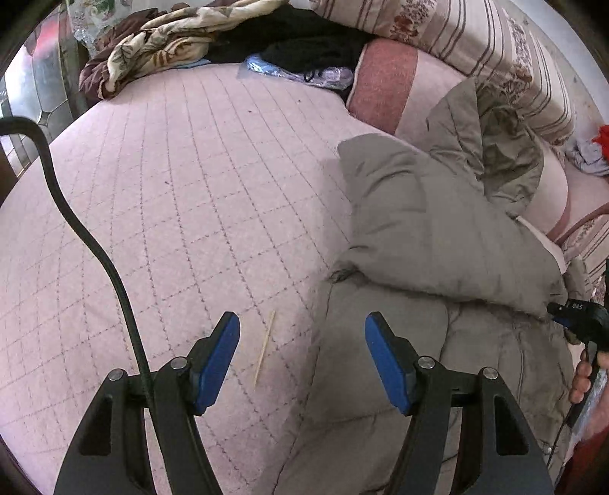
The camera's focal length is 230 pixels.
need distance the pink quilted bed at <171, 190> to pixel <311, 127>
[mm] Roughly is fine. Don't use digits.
Two hundred twenty-three millimetres
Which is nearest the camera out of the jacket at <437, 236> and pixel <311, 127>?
The jacket at <437, 236>
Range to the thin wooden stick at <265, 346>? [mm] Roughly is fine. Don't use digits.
One hundred fifty-one millimetres
